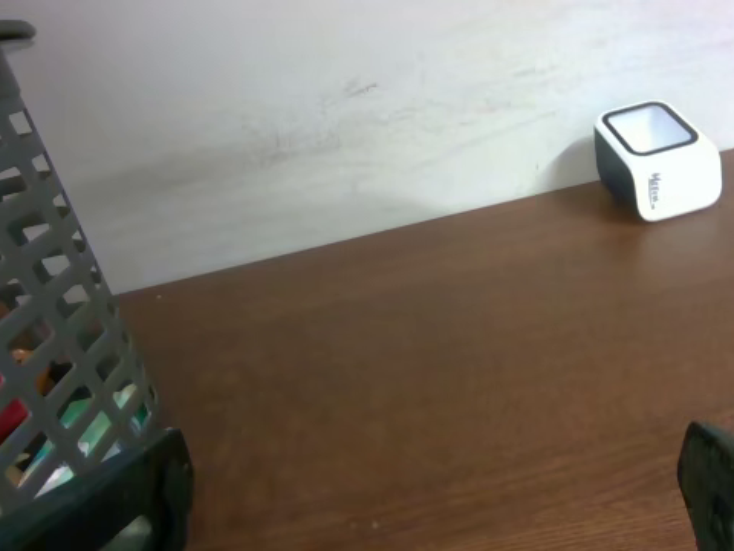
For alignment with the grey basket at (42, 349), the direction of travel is left.
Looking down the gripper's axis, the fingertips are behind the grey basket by 142 mm.
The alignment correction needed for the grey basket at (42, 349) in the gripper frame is 207 mm to the left and 75 mm down.
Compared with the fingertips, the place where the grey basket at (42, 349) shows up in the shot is higher.
